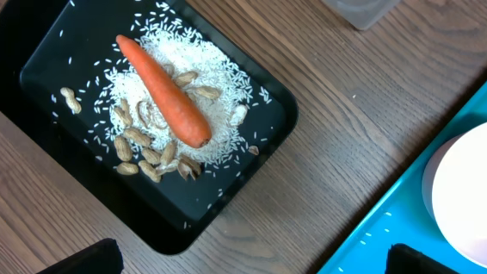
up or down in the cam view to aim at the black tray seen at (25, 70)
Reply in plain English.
In image space, the end effector points at the black tray after moving up.

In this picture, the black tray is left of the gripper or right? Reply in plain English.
From the hand's current position, the black tray is to the left.

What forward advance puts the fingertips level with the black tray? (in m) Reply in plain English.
In the pointing direction, the distance still to close between the jaws and the black tray is 0.236 metres.

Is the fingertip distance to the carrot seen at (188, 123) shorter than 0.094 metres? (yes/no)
No

